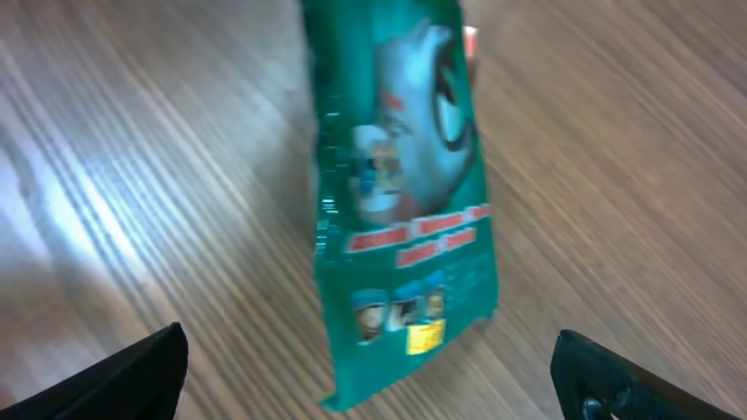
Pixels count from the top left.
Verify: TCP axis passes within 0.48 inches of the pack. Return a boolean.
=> False
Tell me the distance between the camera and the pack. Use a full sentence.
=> The pack has a depth from the camera of 6.1 inches.
